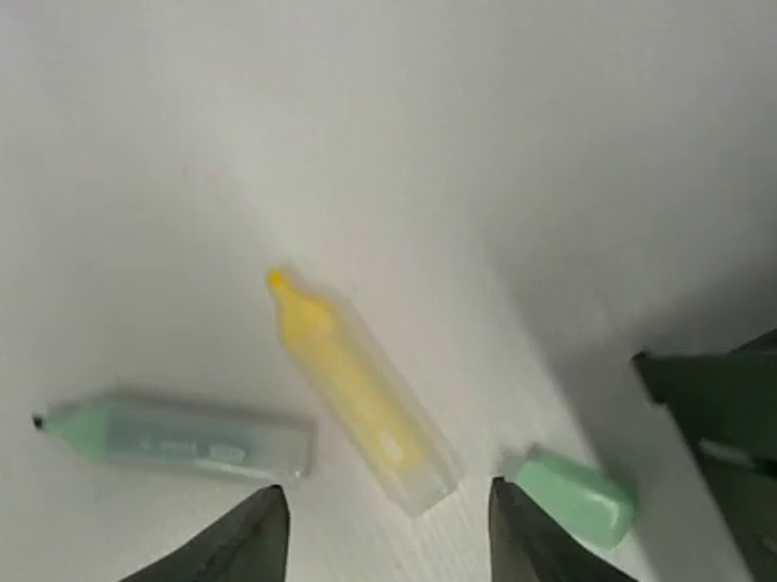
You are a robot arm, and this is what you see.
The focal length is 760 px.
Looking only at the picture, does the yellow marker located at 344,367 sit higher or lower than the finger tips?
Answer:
higher
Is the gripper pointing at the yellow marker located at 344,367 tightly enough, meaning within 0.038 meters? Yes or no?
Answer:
no
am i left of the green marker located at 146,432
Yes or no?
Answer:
no
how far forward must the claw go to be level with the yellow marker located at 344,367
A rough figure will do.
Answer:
around 10 centimeters
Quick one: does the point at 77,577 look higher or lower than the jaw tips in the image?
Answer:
lower
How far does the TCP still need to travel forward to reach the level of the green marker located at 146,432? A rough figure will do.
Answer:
around 9 centimeters
